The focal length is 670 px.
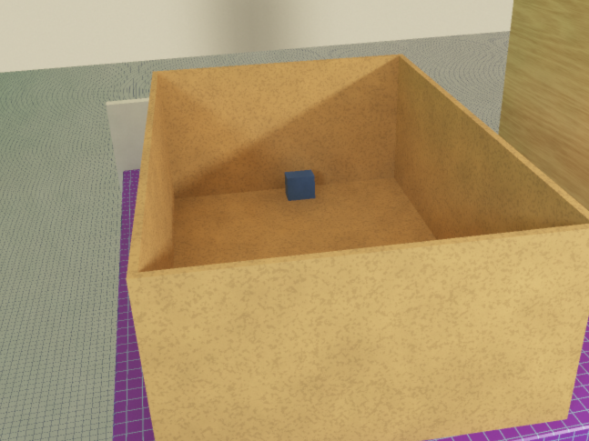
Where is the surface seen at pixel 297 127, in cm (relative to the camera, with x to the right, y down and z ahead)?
(0.5, -15.4, 111.6)

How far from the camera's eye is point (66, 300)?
7.371 ft

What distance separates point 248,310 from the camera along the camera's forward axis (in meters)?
0.552

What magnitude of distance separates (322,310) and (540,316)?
0.202m

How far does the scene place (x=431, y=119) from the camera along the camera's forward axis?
96.1cm

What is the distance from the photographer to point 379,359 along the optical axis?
1.961 ft

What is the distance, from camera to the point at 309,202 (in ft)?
3.650

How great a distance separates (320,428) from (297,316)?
13.1 centimetres

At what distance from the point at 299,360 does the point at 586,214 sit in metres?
0.283

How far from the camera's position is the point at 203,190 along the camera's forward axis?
1.143 metres

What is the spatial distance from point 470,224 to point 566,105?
0.443m

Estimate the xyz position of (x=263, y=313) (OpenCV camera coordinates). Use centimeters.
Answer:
(-2.5, 7.6, 55.6)

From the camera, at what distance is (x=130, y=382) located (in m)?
0.744

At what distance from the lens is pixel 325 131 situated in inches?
44.34

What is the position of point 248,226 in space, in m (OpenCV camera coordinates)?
(-0.072, 0.010, 1.045)

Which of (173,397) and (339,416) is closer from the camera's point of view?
(173,397)

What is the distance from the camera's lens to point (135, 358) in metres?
0.779

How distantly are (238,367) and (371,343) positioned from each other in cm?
11.8

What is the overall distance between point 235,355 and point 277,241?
439 millimetres
